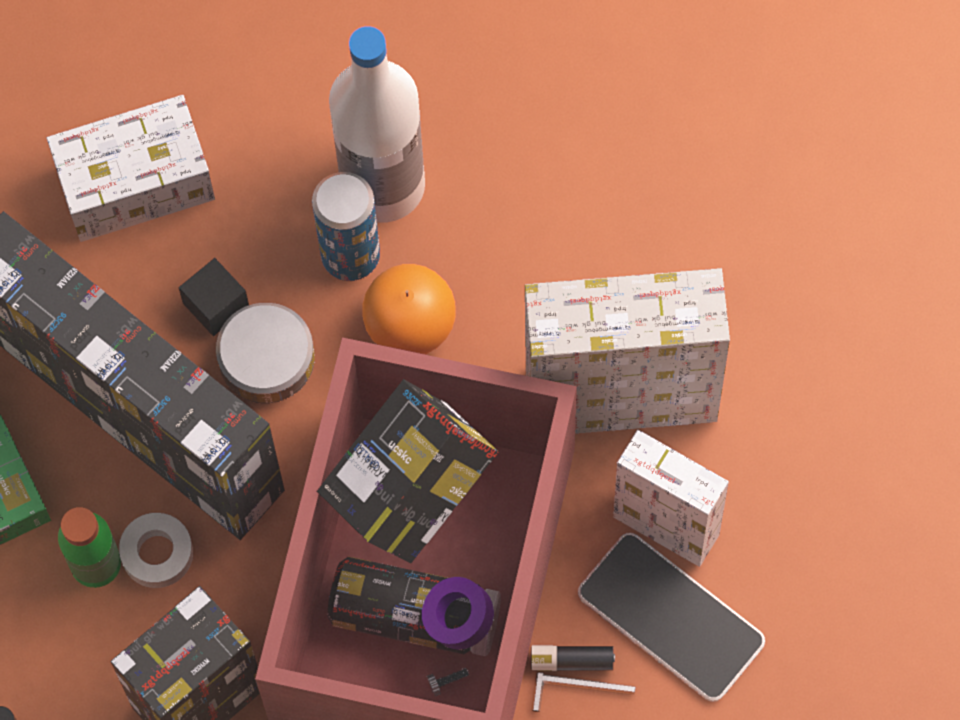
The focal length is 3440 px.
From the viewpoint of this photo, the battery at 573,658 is 9.6 feet away.
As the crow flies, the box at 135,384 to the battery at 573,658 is 1.4 feet.
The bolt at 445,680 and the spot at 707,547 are 0.8 feet apart.
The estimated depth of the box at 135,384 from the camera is 9.3 feet.
